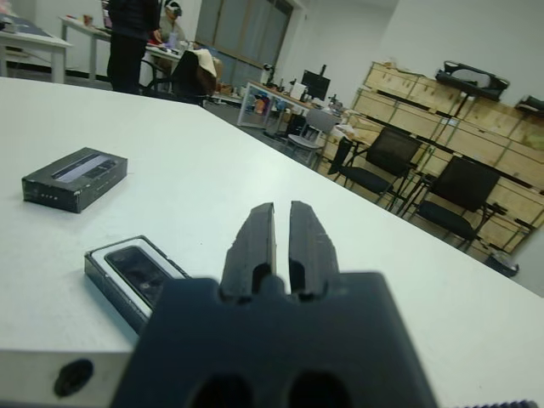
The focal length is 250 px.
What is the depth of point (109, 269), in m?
0.188
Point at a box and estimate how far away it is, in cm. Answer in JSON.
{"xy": [69, 184], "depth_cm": 25.3}
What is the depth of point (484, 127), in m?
2.461
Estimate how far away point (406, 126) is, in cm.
289.2
